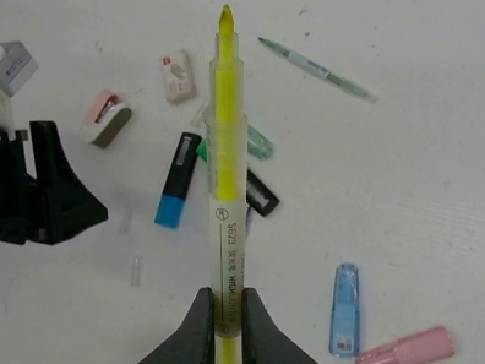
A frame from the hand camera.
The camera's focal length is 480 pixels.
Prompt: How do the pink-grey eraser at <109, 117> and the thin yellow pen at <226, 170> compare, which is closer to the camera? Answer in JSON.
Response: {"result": "thin yellow pen"}

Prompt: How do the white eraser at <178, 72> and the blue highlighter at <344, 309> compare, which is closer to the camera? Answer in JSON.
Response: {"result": "blue highlighter"}

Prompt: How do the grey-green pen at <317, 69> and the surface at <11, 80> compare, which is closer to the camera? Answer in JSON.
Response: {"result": "surface at <11, 80>"}

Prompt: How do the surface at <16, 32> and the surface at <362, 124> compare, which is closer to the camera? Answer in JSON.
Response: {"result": "surface at <362, 124>"}

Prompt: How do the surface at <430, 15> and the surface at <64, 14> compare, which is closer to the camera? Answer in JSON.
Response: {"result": "surface at <430, 15>"}

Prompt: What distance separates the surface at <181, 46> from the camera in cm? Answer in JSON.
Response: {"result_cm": 57.3}

